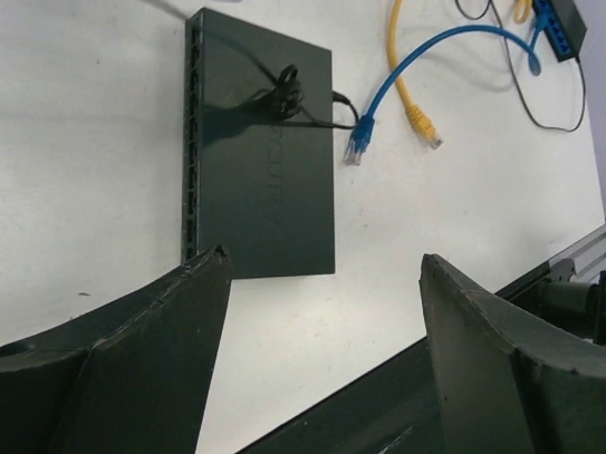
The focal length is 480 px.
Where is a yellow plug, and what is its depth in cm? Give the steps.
Pixel: (423, 126)
Opposite edges: (407, 106), (439, 146)
Apparent size = sqrt((439 - 407)^2 + (146 - 106)^2) = 51 px
Actual size: about 4.6 cm
Distance = focal length * actual size / apparent size = 480 * 4.6 / 51 = 43.3 cm
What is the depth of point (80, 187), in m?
0.25
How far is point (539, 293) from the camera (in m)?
0.56
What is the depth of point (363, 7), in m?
0.41
